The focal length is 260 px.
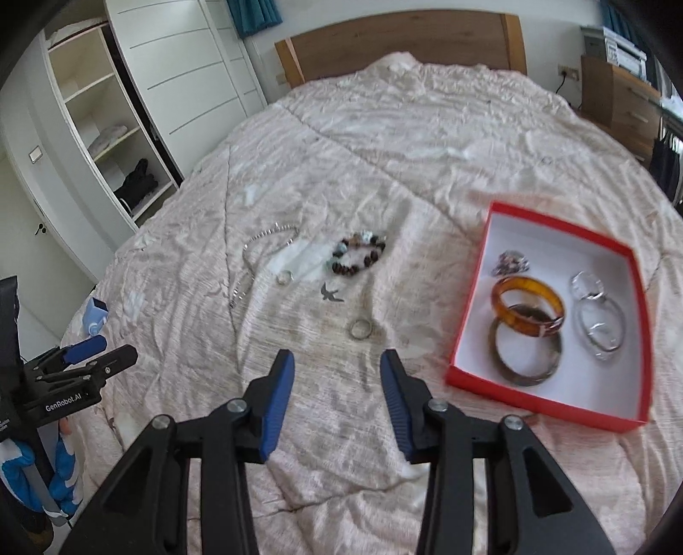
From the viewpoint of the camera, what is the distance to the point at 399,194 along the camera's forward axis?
0.343 meters

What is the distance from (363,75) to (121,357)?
1366 millimetres

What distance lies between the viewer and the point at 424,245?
271mm

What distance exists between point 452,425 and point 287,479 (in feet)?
0.564

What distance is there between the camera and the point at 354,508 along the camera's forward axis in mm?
138

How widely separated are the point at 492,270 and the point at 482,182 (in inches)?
6.81

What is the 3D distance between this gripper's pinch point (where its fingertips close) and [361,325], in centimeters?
10.7

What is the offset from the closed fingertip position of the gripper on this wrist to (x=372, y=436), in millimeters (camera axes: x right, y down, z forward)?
(24, 74, 41)

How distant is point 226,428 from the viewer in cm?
6.4

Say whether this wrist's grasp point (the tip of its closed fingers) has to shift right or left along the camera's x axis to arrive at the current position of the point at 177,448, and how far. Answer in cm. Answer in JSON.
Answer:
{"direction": "left", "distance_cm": 5.1}

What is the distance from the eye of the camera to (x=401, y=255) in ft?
0.873

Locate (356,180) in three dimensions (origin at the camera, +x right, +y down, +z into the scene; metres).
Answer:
(0.030, -0.172, 0.397)

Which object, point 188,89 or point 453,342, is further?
point 188,89

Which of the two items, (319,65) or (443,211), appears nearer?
(443,211)

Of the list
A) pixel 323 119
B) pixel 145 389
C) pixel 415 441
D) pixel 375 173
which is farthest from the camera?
pixel 323 119

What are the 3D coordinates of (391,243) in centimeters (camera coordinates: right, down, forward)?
(5.9, -4.8, 28.1)

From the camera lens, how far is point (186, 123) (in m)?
1.004

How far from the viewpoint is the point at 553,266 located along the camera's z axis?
0.212 m

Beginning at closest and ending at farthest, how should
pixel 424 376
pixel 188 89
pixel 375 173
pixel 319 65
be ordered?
pixel 424 376
pixel 375 173
pixel 188 89
pixel 319 65

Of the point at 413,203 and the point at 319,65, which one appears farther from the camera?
the point at 319,65

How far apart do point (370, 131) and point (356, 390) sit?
0.583 metres

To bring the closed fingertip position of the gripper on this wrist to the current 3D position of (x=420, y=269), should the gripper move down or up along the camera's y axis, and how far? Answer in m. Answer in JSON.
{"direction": "up", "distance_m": 0.054}

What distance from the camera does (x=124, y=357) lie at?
0.523 feet

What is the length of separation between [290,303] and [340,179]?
0.815 feet

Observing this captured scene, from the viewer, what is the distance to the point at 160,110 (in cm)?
83.6

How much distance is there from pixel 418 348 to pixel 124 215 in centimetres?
119.9

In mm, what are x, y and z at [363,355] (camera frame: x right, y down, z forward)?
(22, 58, 217)
